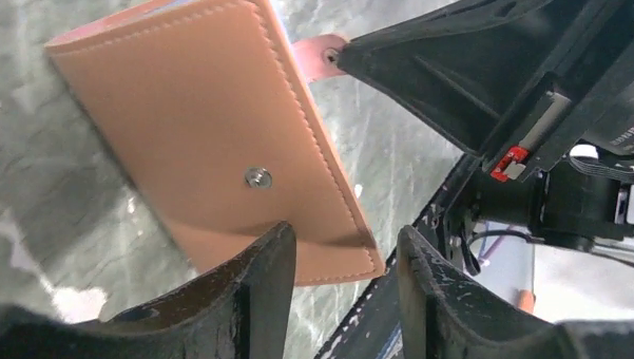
- By how much does the camera's distance to the spot at pixel (399, 12) exceed its distance to the spot at pixel (580, 108), in inches? Digits only.
= 6.2
- Find the depth of the spot at pixel (536, 115). Report lengths in inches. Digits only.
= 6.7
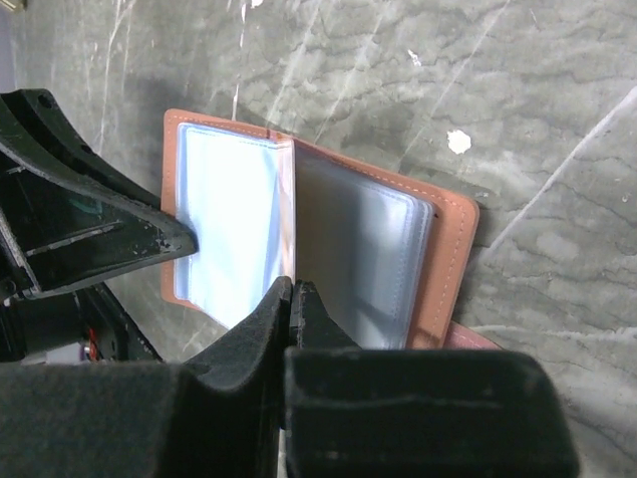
- By how much does the camera's distance to the spot at pixel (381, 211) exceed its distance to the spot at pixel (264, 307), in inches? Digits only.
= 1.0
- Find the depth of the spot at pixel (631, 232). Report lengths in inches. Digits only.
= 4.0
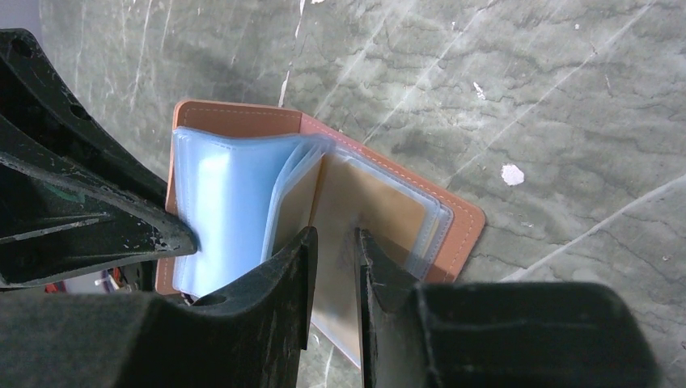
- Find the depth of the spot at pixel (656, 224). Report lengths in inches. Digits only.
= 3.7
